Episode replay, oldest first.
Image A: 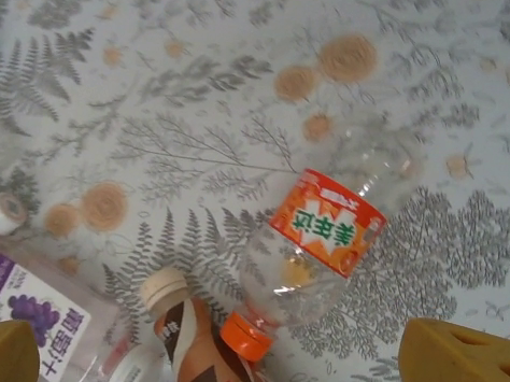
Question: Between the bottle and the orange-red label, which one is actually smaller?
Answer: the orange-red label

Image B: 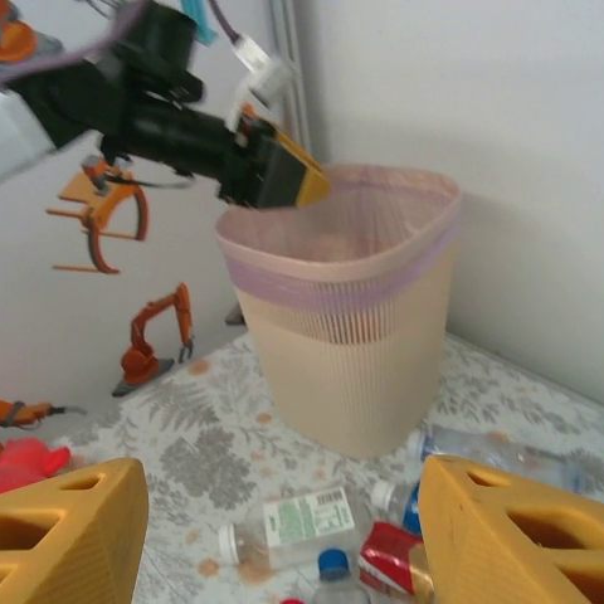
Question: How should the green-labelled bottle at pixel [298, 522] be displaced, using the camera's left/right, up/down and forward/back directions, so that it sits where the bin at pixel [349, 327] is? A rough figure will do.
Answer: right: 51 millimetres, up: 209 millimetres, back: 19 millimetres

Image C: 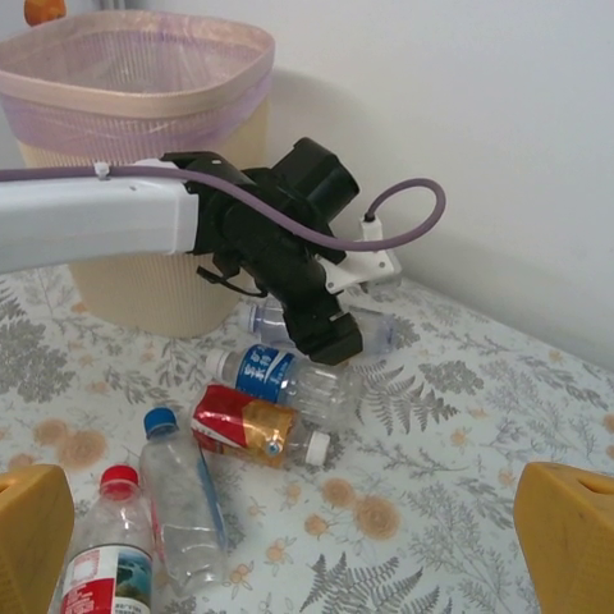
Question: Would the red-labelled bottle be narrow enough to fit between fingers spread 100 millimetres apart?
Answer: yes

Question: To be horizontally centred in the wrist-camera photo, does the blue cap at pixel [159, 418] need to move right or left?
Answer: right

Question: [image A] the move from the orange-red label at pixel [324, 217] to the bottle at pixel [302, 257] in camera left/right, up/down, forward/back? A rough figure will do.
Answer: left: 12 millimetres, down: 22 millimetres, forward: 0 millimetres

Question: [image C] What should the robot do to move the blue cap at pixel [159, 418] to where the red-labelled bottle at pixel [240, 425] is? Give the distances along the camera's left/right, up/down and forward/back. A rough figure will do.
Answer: right: 79 millimetres, down: 1 millimetre, back: 19 millimetres

